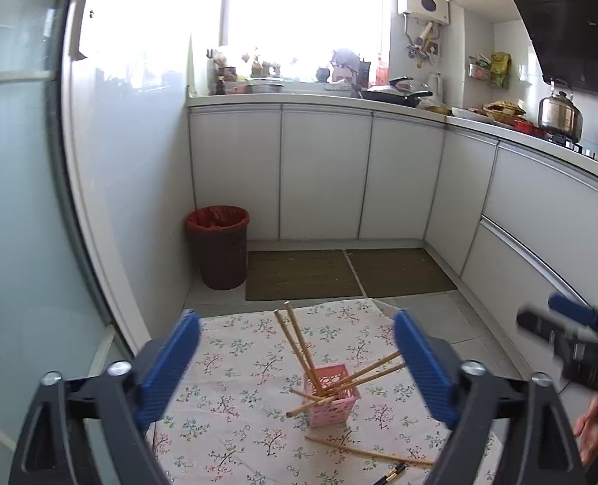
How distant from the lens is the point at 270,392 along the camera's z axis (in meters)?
0.460

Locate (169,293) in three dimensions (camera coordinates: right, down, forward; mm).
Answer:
(-453, 177, 862)

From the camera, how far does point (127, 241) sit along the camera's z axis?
581 mm

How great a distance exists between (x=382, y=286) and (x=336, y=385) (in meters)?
0.858

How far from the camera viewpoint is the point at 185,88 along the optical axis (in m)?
0.920

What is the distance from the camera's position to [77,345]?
0.245 m

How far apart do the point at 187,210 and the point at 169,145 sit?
33.6 centimetres

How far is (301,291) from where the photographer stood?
1.144 metres

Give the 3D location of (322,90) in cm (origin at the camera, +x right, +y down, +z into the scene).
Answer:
(13.9, -91.6, 144.9)

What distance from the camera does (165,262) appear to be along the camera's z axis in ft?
2.756

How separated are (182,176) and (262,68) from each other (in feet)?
3.107

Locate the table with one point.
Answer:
[228,447]

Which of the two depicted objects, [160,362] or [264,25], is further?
[264,25]

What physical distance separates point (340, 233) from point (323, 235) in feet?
0.293

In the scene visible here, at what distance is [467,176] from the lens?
1016 millimetres

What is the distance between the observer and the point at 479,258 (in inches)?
38.08

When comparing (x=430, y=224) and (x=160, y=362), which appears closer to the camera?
(x=160, y=362)

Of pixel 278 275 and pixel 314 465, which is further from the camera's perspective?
pixel 278 275

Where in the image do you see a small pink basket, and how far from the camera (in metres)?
(330, 414), 0.378 metres
